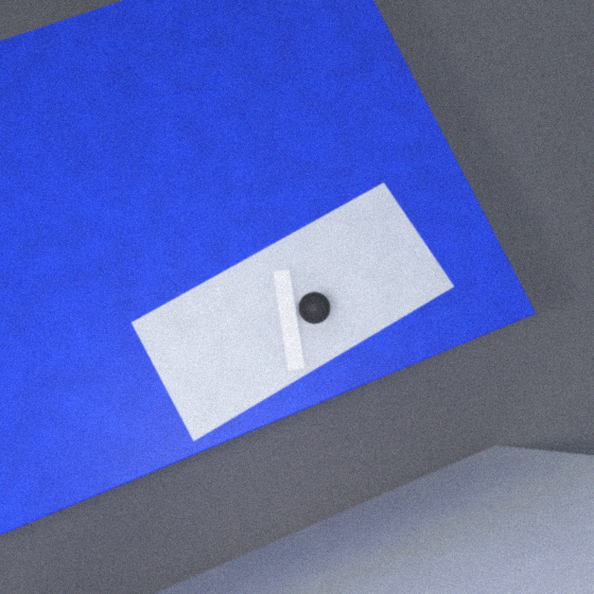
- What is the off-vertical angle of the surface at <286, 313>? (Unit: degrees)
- Around 90 degrees.
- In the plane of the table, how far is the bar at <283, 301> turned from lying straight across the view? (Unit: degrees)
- Around 81 degrees.
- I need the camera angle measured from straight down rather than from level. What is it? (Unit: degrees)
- Around 13 degrees.
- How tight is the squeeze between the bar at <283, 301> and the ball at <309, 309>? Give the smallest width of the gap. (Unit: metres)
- Around 0.012 meters.
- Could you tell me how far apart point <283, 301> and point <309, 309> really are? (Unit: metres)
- Around 0.081 meters.
